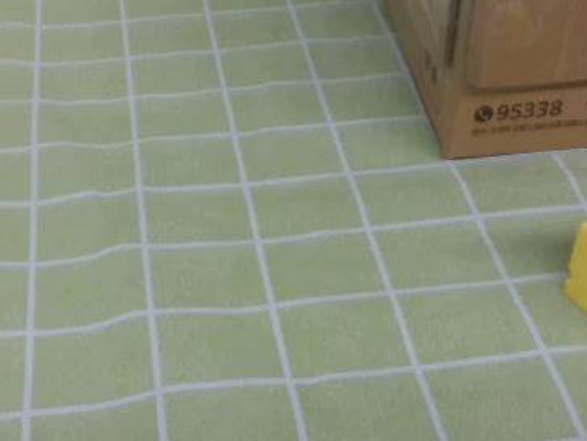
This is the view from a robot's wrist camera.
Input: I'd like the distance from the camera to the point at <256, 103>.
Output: around 51.4 cm
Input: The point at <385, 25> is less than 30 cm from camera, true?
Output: no
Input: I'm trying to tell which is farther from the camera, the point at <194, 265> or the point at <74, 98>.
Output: the point at <74, 98>
